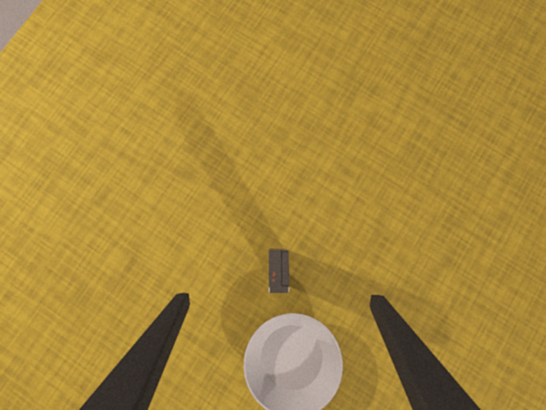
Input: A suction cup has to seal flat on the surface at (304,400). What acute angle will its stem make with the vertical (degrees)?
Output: 51
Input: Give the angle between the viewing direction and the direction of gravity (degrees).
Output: 7
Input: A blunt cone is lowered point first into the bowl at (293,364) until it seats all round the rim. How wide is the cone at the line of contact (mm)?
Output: 93
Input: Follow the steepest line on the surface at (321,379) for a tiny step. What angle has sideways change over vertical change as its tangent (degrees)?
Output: 43
